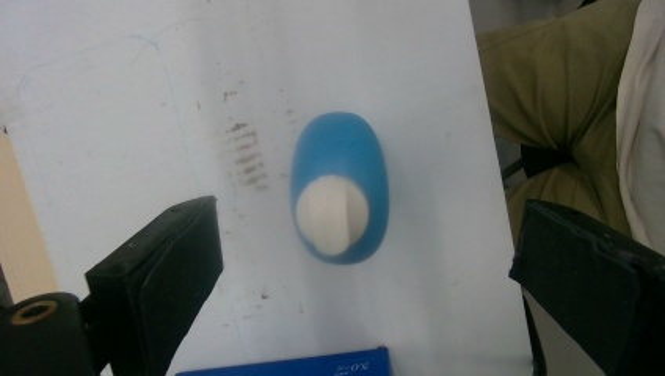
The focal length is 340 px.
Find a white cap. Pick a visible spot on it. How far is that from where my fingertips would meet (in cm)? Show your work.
Where the fingertips would meet: at (362, 210), depth ≈ 11.4 cm
White cap: at (330, 213), depth ≈ 14.3 cm
Ahead = object depth − fingertip depth = 14.3 − 11.4 = 2.9 cm
Right of the fingertips ≈ -1.1 cm
Down from the fingertips ≈ 0.3 cm
Straight-line distance = √(ahead² + right² + down²) = √(2.9² + (-1.1)² + 0.3²) = 3.1 cm
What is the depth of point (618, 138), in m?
0.40
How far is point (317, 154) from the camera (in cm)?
16.8
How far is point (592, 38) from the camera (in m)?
0.39
